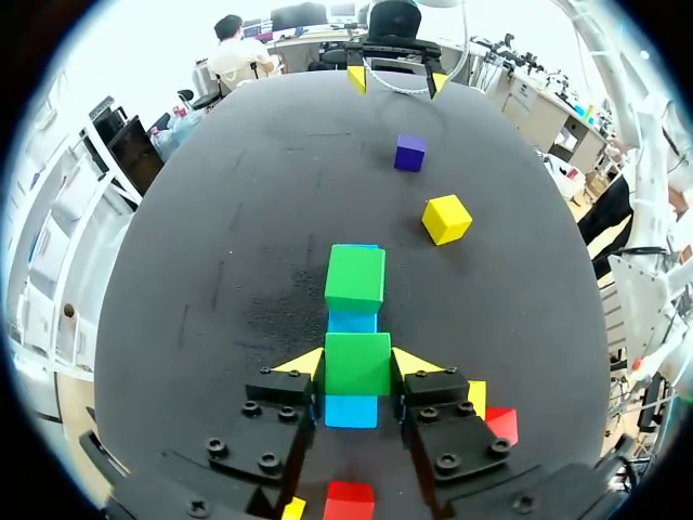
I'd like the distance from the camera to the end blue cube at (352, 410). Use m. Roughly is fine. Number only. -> 0.11
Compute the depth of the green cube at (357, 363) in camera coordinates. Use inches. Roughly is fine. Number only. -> 4
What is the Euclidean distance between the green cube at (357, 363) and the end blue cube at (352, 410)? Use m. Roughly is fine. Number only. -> 0.04
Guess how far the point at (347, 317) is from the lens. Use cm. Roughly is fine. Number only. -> 14
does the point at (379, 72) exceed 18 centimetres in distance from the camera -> yes
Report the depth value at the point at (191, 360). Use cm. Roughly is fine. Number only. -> 14
